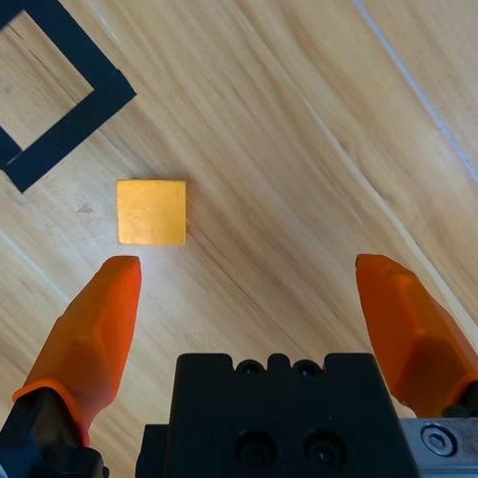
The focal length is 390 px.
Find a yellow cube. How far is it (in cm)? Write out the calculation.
Pixel: (150, 206)
Opposite edges: (118, 212), (185, 212)
Apparent span = 185 - 118 = 67 px
Physical span: about 4.2 cm
Distance from the camera = focal length * physical span / apparent span = 390 * 4.2 / 67 = 24.4 cm
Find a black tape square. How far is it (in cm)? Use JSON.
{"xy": [25, 166], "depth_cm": 25.8}
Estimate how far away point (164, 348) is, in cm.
28.7
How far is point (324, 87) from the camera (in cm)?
26.8
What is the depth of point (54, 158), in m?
0.259
